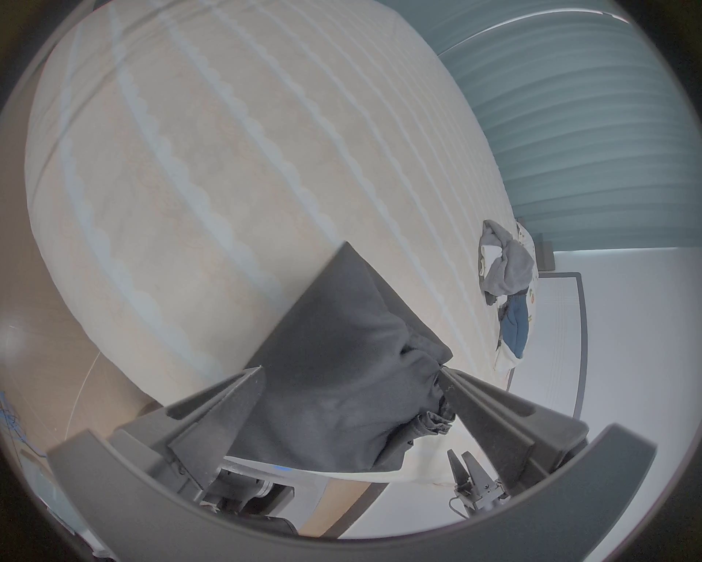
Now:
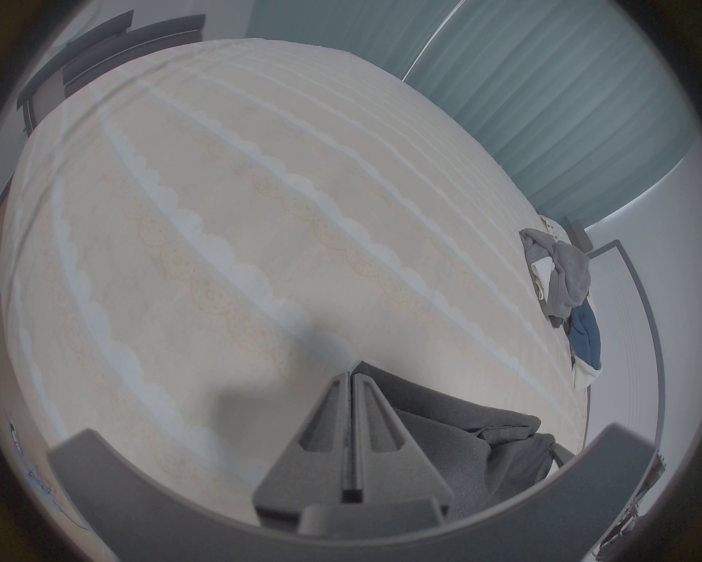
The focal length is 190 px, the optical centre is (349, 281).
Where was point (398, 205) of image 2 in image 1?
[386, 160]
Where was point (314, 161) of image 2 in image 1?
[340, 113]
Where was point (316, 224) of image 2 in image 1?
[332, 154]
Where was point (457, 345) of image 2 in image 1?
[399, 258]
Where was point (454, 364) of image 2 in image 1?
[394, 268]
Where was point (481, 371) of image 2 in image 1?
[412, 285]
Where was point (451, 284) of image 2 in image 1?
[406, 222]
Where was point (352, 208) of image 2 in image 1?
[356, 151]
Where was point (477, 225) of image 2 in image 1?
[443, 196]
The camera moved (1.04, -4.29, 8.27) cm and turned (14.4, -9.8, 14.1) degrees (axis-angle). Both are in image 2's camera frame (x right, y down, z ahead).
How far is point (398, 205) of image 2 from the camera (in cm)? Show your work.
Match in image 1: (386, 160)
Lens distortion: too large to triangulate
Depth ≈ 16.9 cm
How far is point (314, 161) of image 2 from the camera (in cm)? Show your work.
Match in image 1: (340, 113)
Lens distortion: too large to triangulate
Depth ≈ 14.6 cm
